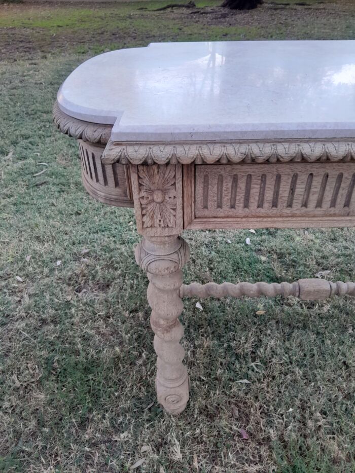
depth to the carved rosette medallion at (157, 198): 4 feet
